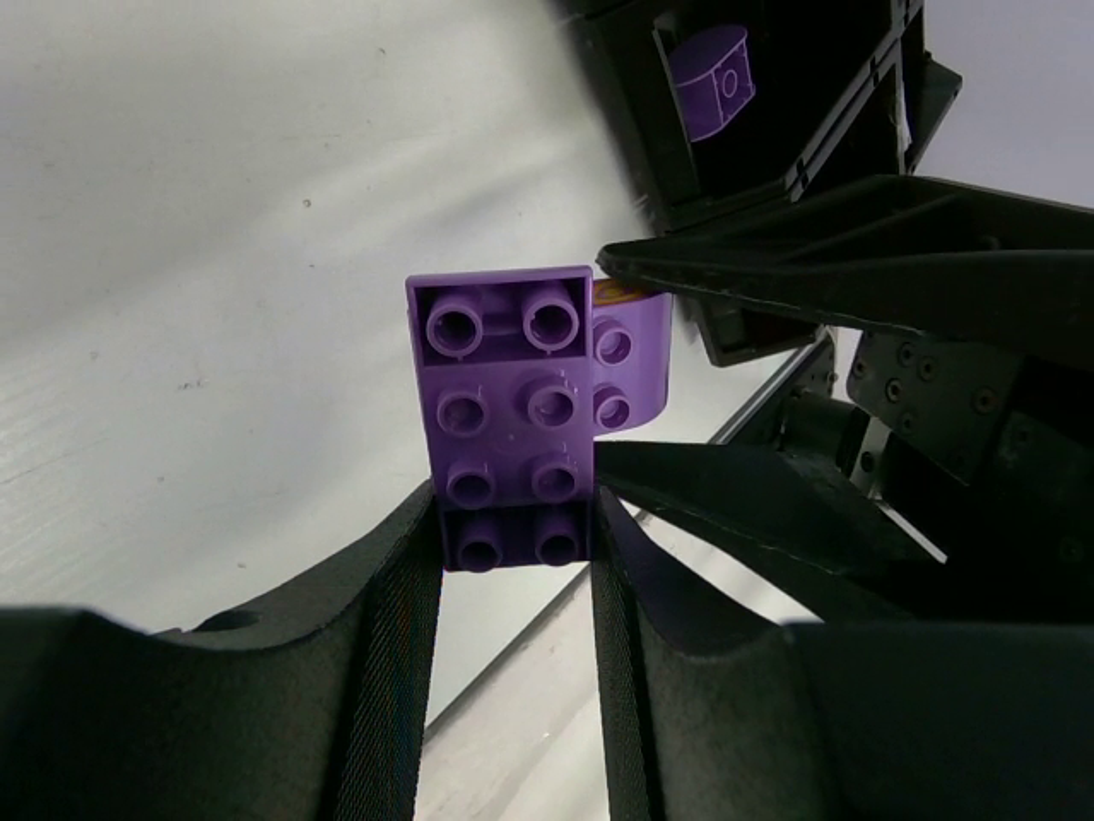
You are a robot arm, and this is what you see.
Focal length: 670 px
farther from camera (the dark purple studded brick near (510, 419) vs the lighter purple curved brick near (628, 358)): the lighter purple curved brick
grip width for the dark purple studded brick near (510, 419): 30 mm
